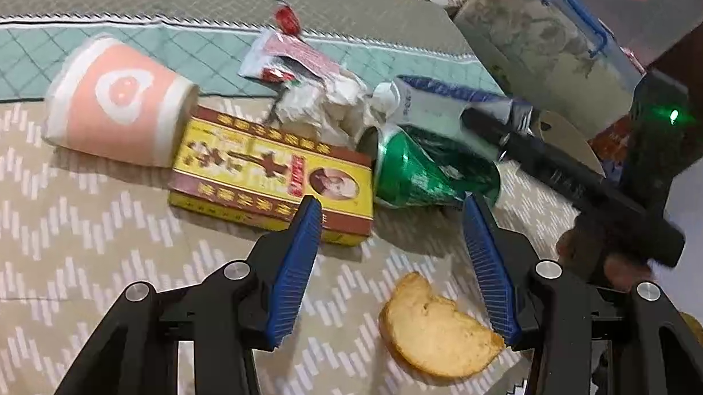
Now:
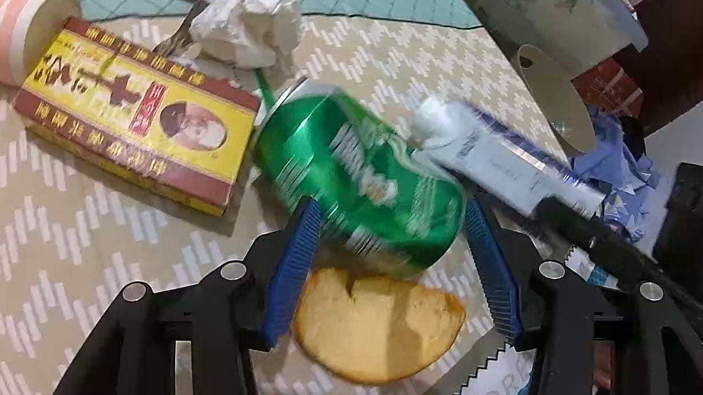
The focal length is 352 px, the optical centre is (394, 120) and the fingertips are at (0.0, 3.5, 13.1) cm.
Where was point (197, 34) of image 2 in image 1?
[286, 117]
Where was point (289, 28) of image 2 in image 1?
[360, 115]
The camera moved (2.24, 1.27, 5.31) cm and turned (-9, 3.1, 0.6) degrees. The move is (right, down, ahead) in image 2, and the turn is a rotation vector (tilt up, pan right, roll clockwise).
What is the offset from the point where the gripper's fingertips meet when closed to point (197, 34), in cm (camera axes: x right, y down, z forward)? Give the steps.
In image 1: (286, 117)
Lens distortion: too large to triangulate
Depth ≈ 16.5 cm
Right of the camera ≈ -10.6 cm
Down from the camera ≈ -4.7 cm
Offset = (right, down, depth) − fingertips = (-10.6, -4.7, 16.5) − (0.0, 3.5, 13.1) = (-10.6, -8.2, 3.4) cm
Would closing now pinch that exact spot? no
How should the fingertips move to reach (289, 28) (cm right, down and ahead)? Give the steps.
In image 1: (360, 115)
Lens distortion: too large to triangulate
Depth ≈ 19.2 cm
Right of the camera ≈ -6.0 cm
Down from the camera ≈ -5.3 cm
Offset = (right, down, depth) − fingertips = (-6.0, -5.3, 19.2) − (0.0, 3.5, 13.1) = (-6.0, -8.8, 6.1) cm
Would closing now pinch that exact spot? no
